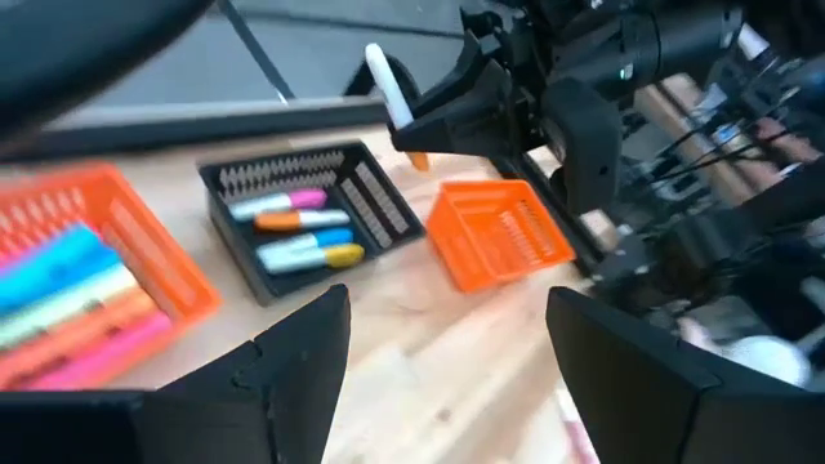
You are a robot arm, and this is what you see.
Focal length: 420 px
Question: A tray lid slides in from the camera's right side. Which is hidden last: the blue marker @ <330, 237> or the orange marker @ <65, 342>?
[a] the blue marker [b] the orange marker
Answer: [b]

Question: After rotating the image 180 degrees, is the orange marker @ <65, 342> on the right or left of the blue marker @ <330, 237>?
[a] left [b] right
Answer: [b]

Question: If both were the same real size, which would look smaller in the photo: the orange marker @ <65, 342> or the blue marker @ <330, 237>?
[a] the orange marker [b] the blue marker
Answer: [b]

